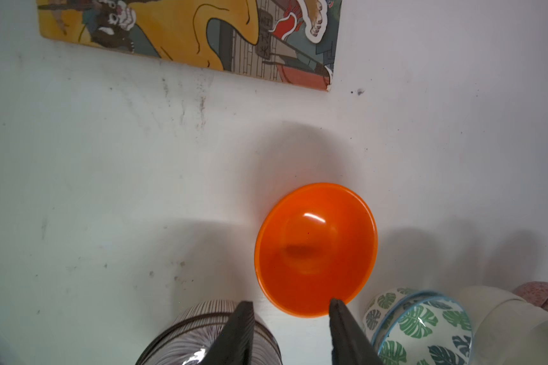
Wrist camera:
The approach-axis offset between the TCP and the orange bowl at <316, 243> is 12.1 cm.
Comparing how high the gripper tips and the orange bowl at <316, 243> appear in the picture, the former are lower.
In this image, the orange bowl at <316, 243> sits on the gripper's right.
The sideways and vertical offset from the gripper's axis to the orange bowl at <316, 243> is 2.6 cm to the right and 6.7 cm down.
